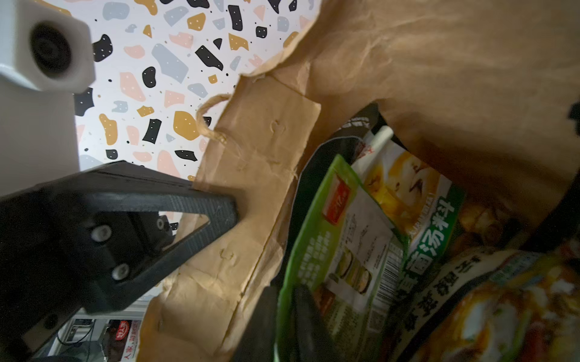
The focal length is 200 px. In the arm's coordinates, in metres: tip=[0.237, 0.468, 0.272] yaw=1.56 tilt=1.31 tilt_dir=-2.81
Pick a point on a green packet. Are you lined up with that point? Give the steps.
Green packet: at (339, 250)
Going straight down, the gripper lands at: (338, 305)
Offset right in the image ~ 0.016 m
Offset up in the image ~ 0.021 m
Image right, in the arm's axes = (cos(yaw), sin(yaw)) = (cos(1.56), sin(1.56)) = (0.011, 1.000)
Image up, in the arm's axes = (-sin(yaw), cos(yaw)) = (-1.000, 0.011)
Move = offset right * image right + offset up * image up = 0.016 * (0.011, 1.000) + 0.021 * (-1.000, 0.011) = (-0.021, 0.016) m
Target = tip + move = (0.237, 0.468) + (-0.021, 0.016) = (0.216, 0.484) m
Distance to move = sqrt((-0.021)**2 + 0.016**2) = 0.026 m
Lined up (within 0.02 m)? 0.026 >= 0.02, so no
